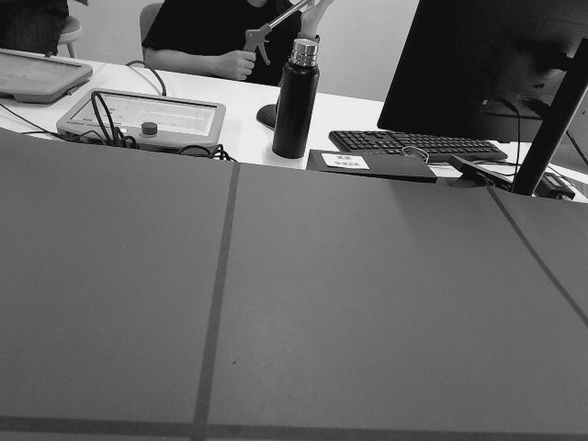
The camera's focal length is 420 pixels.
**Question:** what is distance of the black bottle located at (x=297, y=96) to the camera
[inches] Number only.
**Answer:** 31.8

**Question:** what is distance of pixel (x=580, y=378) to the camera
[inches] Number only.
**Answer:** 15.4

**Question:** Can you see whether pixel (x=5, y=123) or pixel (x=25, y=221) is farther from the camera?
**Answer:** pixel (x=5, y=123)

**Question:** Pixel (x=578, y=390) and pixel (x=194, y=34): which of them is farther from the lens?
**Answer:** pixel (x=194, y=34)

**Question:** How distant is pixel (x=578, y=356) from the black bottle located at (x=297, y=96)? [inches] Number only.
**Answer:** 23.9

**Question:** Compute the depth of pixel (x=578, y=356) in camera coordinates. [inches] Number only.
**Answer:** 16.3

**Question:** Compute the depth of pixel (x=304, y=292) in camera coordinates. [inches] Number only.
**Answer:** 16.7

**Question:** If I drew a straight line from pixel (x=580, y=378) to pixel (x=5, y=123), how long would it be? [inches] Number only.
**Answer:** 38.2

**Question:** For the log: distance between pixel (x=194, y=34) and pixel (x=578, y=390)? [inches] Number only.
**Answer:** 50.9

